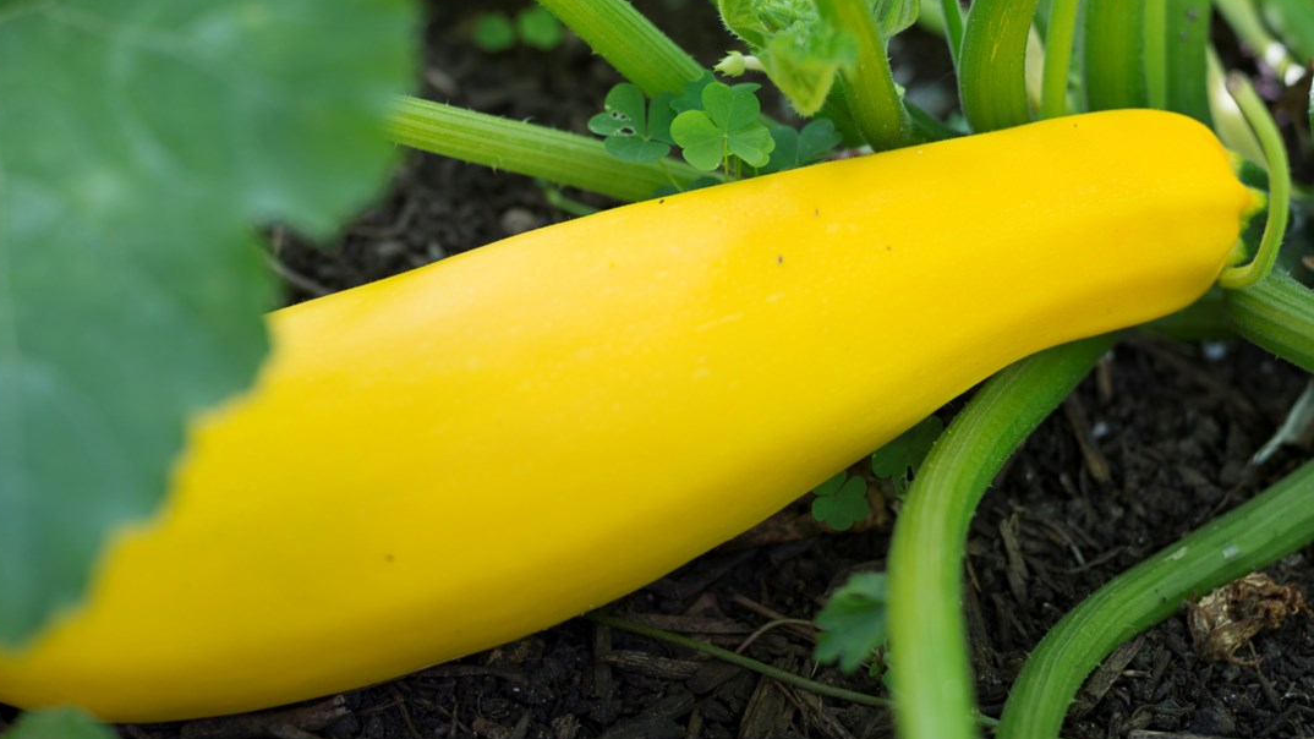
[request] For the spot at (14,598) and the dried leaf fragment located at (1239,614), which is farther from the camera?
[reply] The dried leaf fragment located at (1239,614) lies farther out.
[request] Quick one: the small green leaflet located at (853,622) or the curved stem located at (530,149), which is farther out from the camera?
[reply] The curved stem.
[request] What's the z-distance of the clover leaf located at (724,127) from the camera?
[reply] I'd say 442 mm.
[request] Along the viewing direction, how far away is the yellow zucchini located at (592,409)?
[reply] I'd estimate 391 mm.
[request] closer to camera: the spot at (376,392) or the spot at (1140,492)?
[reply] The spot at (376,392) sits closer.
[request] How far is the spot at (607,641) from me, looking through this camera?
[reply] About 442 mm.
